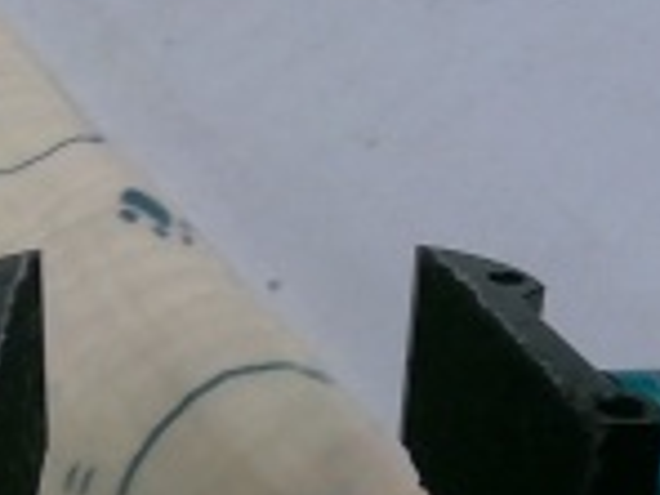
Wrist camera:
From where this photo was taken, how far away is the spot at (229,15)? 20.6 cm
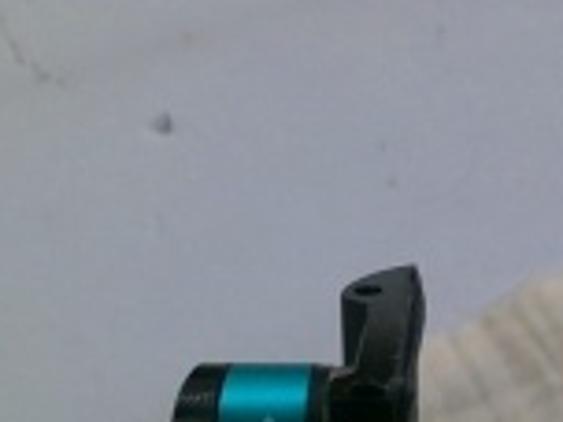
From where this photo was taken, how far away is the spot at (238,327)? 17.3 cm
